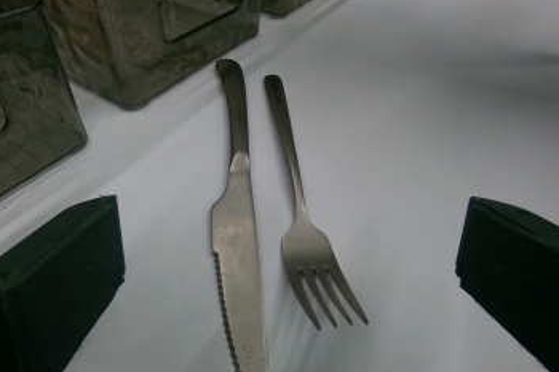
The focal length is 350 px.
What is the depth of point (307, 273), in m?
0.150
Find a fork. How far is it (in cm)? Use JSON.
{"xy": [312, 265], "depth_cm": 15.2}
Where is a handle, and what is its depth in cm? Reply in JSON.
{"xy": [272, 80], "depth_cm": 25.0}
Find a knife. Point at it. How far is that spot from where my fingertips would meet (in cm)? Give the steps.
Where the fingertips would meet: at (288, 208), depth ≈ 11.4 cm
Knife: at (233, 222), depth ≈ 16.6 cm
Ahead = object depth - fingertip depth = 16.6 - 11.4 = 5.2 cm
Right of the fingertips ≈ -2.2 cm
Down from the fingertips ≈ 1.0 cm
Total distance = sqrt(ahead^2 + right^2 + down^2) = sqrt(5.2^2 + (-2.2)^2 + 1.0^2) = 5.7 cm
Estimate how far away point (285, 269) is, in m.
0.153
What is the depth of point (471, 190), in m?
0.192
